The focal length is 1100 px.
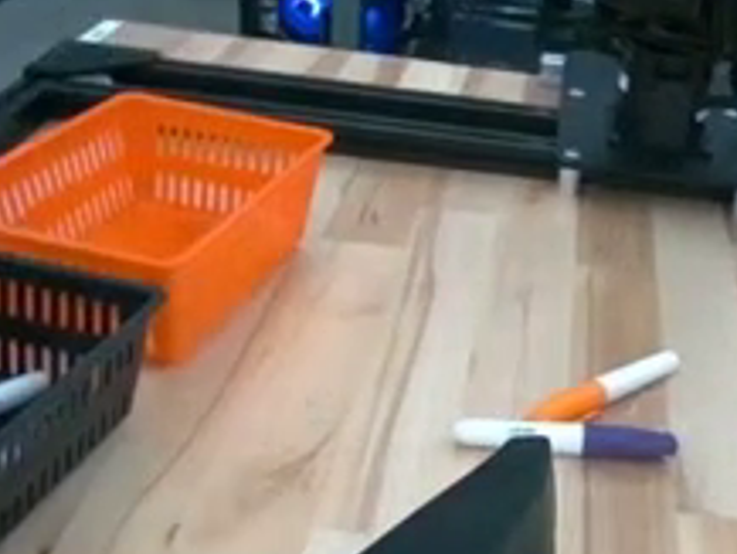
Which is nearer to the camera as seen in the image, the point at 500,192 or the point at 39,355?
the point at 39,355

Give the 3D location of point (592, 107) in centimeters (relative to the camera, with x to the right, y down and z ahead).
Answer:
(14.5, -11.0, 69.9)

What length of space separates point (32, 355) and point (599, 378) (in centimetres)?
22.2

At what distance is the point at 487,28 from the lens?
283.8 centimetres

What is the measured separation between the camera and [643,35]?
0.618 meters

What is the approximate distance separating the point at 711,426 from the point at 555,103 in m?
0.356

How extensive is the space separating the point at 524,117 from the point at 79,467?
38.1cm

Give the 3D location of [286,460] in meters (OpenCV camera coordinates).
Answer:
(-0.028, 0.069, 0.431)

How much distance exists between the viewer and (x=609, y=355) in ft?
1.628

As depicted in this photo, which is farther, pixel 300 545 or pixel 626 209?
pixel 626 209

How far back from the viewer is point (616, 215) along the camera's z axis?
0.621 meters

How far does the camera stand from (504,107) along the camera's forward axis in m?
0.713

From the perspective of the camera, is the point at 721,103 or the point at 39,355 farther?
the point at 721,103

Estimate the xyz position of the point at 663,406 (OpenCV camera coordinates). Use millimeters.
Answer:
(127, 56, 462)

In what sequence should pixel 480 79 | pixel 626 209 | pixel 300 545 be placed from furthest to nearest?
pixel 480 79, pixel 626 209, pixel 300 545

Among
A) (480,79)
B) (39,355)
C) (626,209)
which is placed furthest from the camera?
(480,79)

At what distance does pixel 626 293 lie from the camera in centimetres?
54.6

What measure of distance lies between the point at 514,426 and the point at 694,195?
0.261 meters

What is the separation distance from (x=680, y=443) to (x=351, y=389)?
0.457 ft

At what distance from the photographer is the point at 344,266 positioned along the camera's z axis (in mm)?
564

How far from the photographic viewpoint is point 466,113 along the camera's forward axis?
0.710 m

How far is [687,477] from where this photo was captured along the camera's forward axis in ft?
1.377

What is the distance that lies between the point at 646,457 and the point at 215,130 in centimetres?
28.0
